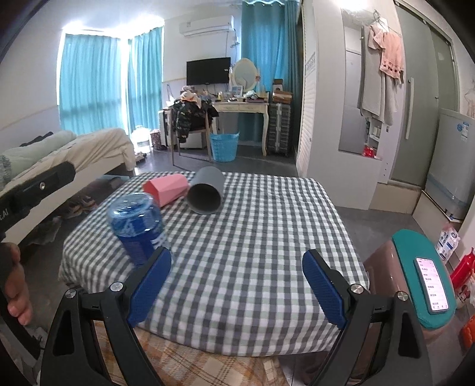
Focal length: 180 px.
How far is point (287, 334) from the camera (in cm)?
16.9
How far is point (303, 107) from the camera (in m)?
1.695
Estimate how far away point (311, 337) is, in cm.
16.9
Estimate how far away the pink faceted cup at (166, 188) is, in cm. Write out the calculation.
Actual span: about 6.1 cm
Edge pixels: (160, 176), (173, 201)
Apparent span = sqrt((173 - 160)^2 + (201 - 176)^2) = 28 px
Depth = focal length * actual span / apparent span = 180 * 6.1 / 28 = 39.2 cm
